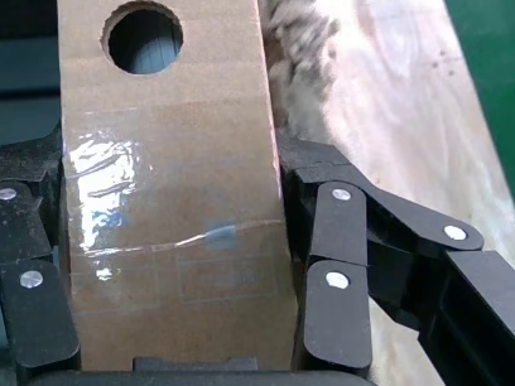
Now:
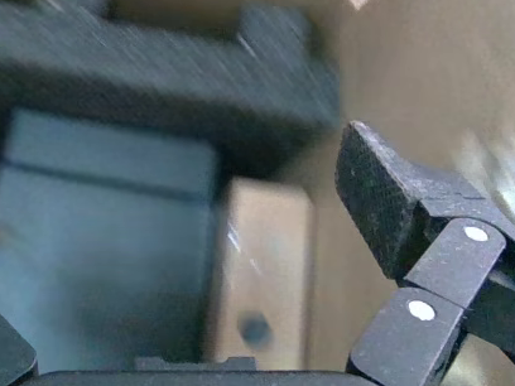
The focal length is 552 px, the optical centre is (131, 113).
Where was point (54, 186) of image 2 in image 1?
out of view
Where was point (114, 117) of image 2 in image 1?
out of view
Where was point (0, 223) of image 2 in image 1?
out of view
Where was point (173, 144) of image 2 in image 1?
[42, 44]
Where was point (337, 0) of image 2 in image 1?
out of view
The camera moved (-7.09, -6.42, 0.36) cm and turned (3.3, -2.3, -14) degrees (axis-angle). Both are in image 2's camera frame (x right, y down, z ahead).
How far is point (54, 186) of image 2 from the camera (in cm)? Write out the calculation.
Same point in image 1: out of view, so can't triangulate
Depth ~ 42.6 cm
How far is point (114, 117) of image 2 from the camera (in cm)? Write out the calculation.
Same point in image 1: out of view, so can't triangulate
Depth ~ 40.2 cm
